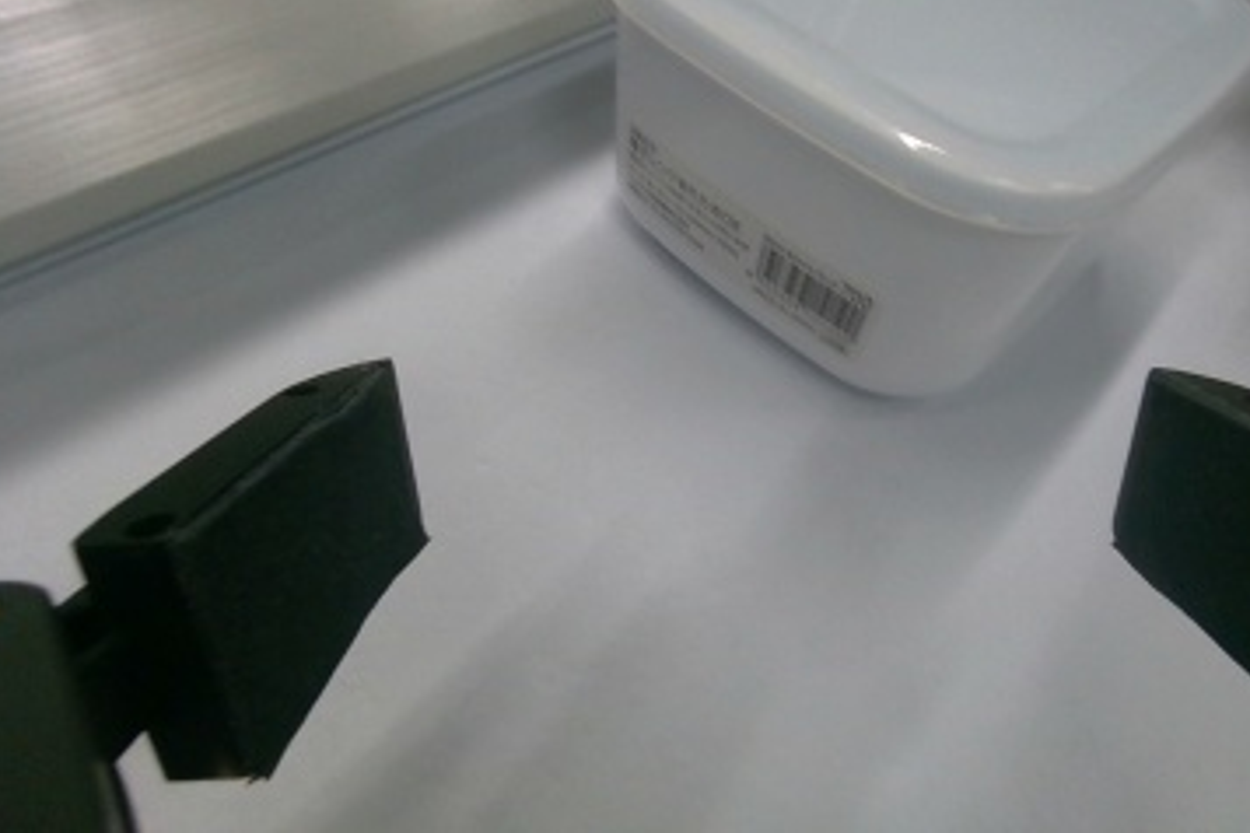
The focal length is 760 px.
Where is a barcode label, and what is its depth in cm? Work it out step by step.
Location: (810, 295)
Endpoints: (757, 266), (863, 327)
Size in pixels = sqrt((863 - 757)^2 + (327 - 266)^2) = 122 px
True size: about 2.6 cm
Distance from the camera = focal length * true size / size in pixels = 760 * 2.6 / 122 = 16.2 cm
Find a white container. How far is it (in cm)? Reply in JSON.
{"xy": [880, 141], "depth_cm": 12.0}
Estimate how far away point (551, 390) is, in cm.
16.0
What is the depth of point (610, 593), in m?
0.14
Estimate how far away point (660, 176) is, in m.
0.17
